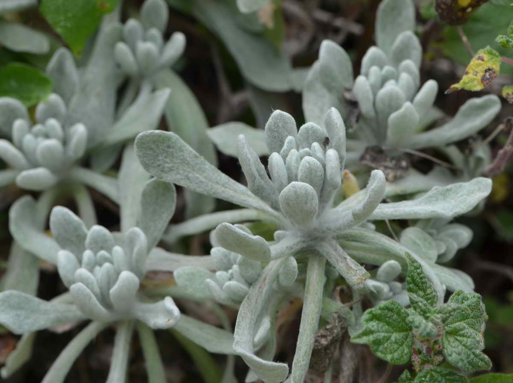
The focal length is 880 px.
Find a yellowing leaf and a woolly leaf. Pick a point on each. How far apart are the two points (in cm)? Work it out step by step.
Yellowing leaf: pixel (479, 71), depth ≈ 25.2 cm
Woolly leaf: pixel (387, 332), depth ≈ 22.6 cm
Difference across the image ≈ 7.7 cm
Depth difference = 25.2 − 22.6 = 2.6 cm
Distance = √(difference across the image² + depth difference²) = √(7.7² + 2.6²) = 8.1 cm
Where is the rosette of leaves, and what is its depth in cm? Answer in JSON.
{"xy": [428, 328], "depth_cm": 22.0}
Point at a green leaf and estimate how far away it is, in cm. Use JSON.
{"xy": [420, 288], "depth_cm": 23.0}
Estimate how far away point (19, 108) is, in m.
0.298
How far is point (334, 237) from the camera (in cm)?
25.3
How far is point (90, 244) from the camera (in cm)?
26.6
